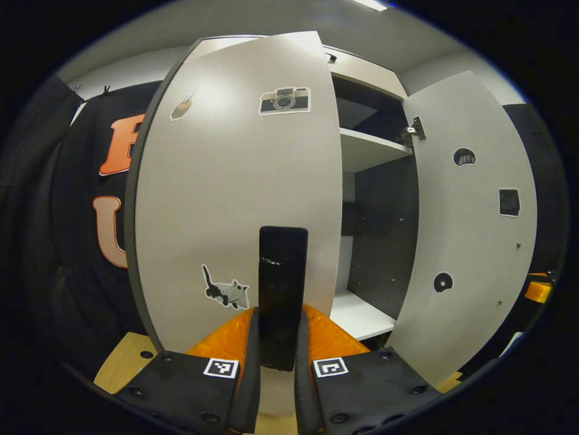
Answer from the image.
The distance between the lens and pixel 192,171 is 7.4 inches.
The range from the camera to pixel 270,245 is 4.3 inches.
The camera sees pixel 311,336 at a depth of 3.4 inches.
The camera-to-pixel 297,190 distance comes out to 6.5 inches.
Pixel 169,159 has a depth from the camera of 7.6 inches.
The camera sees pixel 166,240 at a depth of 7.5 inches.
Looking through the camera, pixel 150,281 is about 7.6 inches away.
